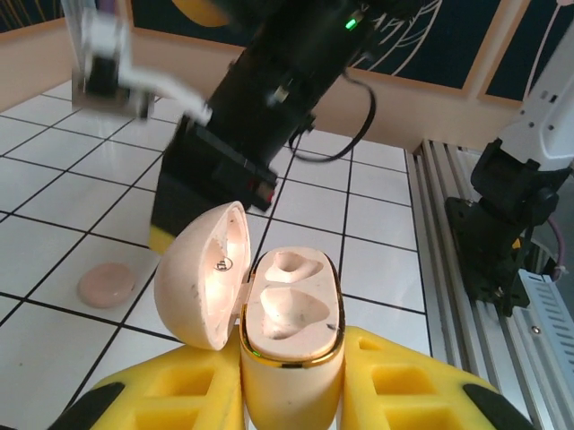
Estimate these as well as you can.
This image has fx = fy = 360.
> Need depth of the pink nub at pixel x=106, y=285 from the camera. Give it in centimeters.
approx. 34.3 centimeters
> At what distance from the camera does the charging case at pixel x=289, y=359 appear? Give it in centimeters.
approx. 6.4 centimeters
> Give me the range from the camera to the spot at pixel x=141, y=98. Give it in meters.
approx. 0.198 meters
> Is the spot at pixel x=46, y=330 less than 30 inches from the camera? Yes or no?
yes
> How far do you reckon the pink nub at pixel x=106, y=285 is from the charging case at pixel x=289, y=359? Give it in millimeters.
approx. 332 millimeters
